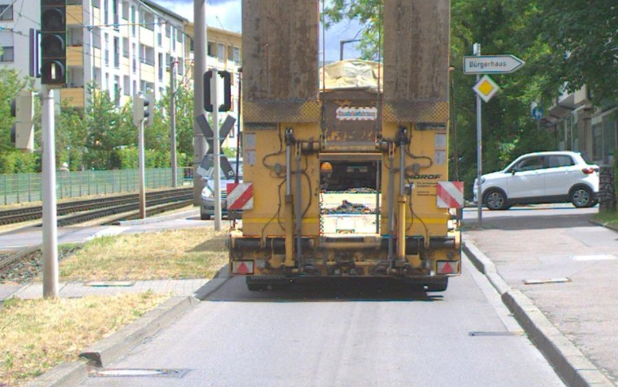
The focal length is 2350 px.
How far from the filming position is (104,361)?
55.3 feet

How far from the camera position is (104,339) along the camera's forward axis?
19.0 m

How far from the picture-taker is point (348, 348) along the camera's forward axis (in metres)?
19.0

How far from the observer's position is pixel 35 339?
19212mm

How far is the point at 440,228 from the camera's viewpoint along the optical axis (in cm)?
2489

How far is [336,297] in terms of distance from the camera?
26.4m

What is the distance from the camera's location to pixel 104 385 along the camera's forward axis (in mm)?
15709

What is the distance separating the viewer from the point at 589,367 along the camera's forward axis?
16.3 meters

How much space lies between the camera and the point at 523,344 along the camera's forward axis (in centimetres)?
1957
